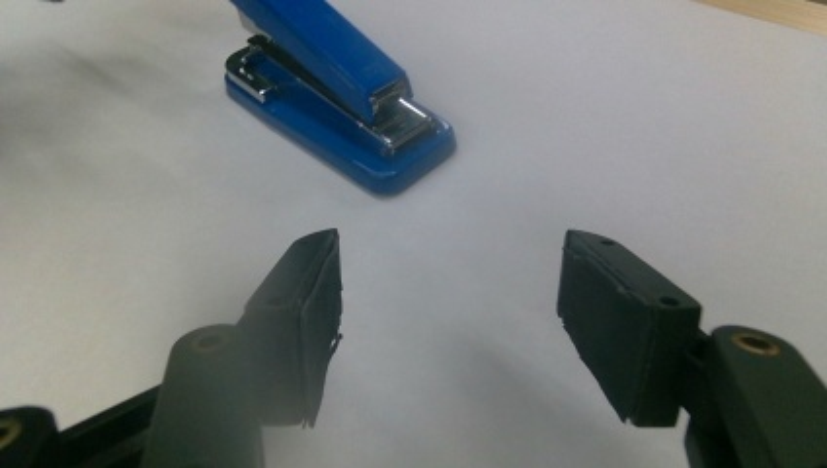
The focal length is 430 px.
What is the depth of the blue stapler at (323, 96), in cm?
19.6
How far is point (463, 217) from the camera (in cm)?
17.1
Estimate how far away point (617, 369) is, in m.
0.075
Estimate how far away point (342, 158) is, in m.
0.182
